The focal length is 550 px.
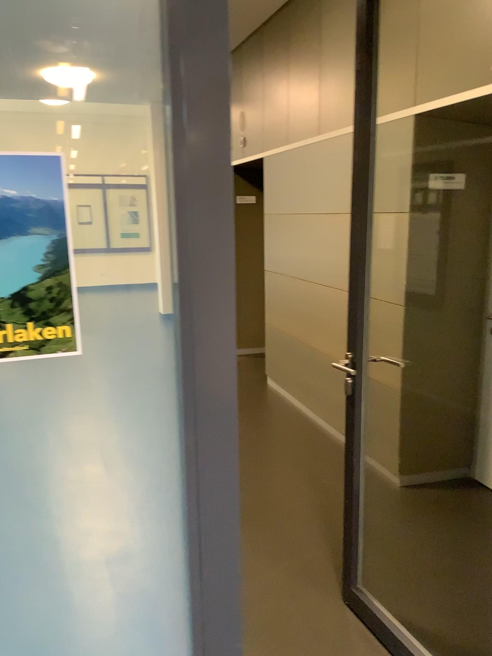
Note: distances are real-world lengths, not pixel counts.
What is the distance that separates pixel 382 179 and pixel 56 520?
8.33ft

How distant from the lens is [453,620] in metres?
2.19

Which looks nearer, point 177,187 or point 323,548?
point 177,187

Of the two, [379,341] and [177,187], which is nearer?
[177,187]

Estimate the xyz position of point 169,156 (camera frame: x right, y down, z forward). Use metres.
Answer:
(-0.11, -0.24, 0.81)

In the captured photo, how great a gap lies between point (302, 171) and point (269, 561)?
2811 mm

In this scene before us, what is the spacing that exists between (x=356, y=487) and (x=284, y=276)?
9.37ft

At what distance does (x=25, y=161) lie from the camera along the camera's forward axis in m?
0.77

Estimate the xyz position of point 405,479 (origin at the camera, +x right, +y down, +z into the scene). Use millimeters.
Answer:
(948, 939, 3234)

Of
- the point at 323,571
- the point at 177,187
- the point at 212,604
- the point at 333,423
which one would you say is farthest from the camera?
the point at 333,423

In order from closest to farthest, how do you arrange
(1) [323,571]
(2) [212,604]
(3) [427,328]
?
(2) [212,604], (1) [323,571], (3) [427,328]

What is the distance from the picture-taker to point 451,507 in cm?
300

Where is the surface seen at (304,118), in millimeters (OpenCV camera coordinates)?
(444, -1503, 4043)

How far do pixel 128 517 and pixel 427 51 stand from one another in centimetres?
291

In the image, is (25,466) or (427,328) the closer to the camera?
(427,328)

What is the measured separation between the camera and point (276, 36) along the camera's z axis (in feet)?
14.3

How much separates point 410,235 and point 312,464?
1558 mm

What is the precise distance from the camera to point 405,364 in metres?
3.14

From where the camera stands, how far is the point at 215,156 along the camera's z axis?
0.80m

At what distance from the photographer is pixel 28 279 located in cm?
80

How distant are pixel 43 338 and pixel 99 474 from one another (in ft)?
9.49

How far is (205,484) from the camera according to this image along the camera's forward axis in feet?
3.00

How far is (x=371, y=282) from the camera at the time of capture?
9.77ft
